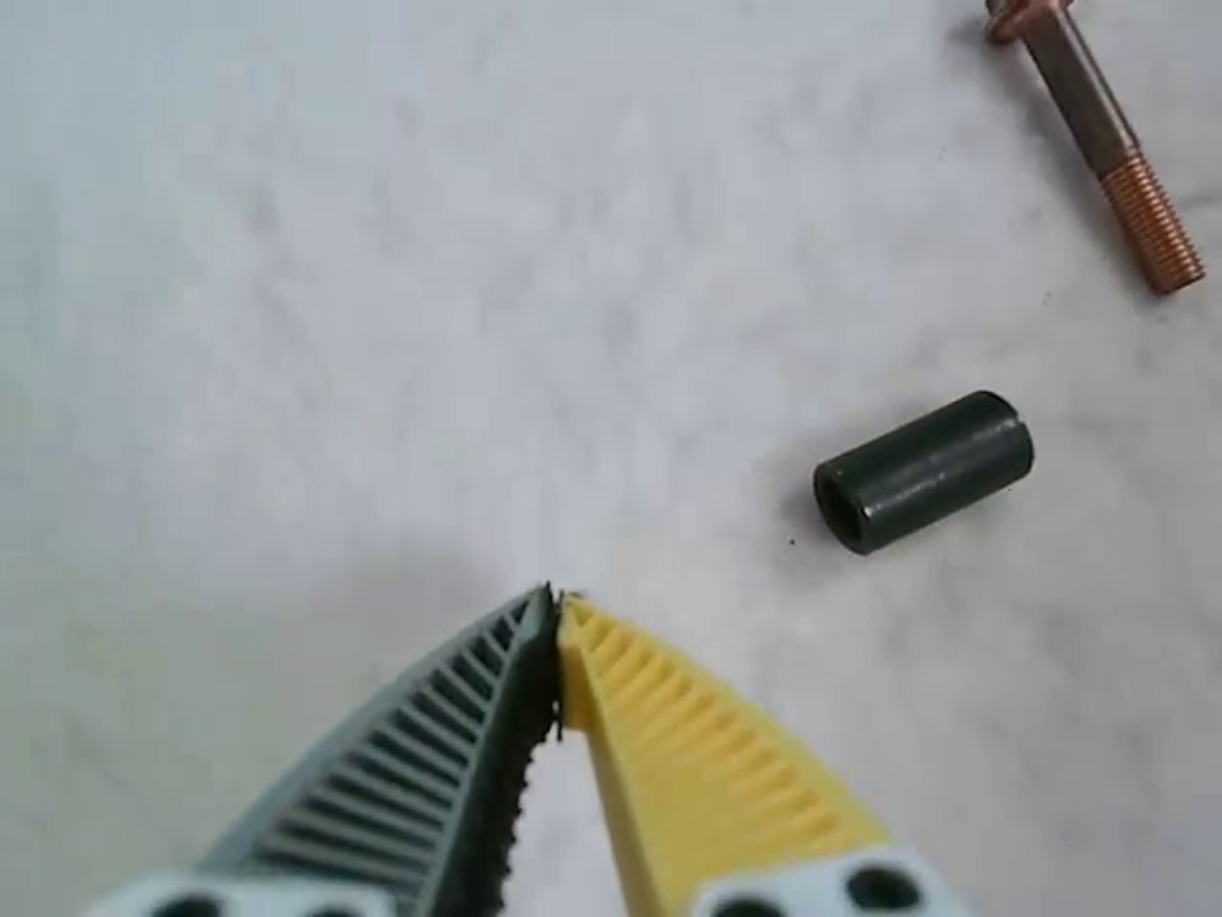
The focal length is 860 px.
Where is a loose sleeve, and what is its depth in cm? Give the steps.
Pixel: (925, 470)
Edge pixels: (823, 518), (1024, 424)
Apparent size = √((1024 − 823)² + (518 − 424)²) = 222 px
Physical size ≈ 3.9 cm
Depth = focal length × physical size ÷ apparent size = 860 × 3.9 ÷ 222 = 15.1 cm
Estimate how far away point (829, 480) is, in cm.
15.4
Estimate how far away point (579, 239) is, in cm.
17.2
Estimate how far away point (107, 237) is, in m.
0.167
